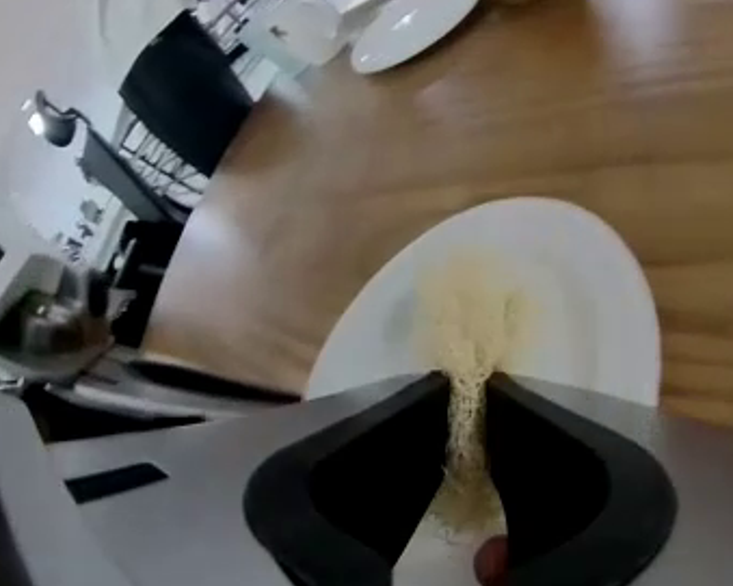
The distance from the camera to the point at (331, 277) comes out to 20.5 centimeters.
The distance from the camera to the point at (238, 174) exceeds that to the point at (440, 487) by 28.8 centimeters.
In terms of distance to the camera, between the point at (617, 130) and the point at (407, 200) the larger belongs to the point at (407, 200).
Looking through the camera, the point at (223, 366) is about 26.9 centimeters away.
